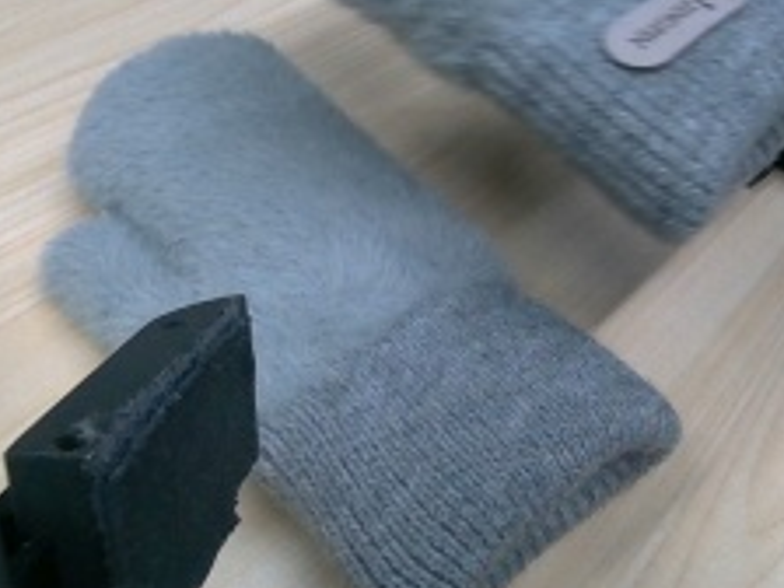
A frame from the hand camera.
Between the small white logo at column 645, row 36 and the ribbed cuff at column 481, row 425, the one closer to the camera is the ribbed cuff.
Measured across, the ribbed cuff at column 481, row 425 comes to 76 millimetres.
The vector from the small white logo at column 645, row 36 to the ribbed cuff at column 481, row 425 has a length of 104 millimetres.
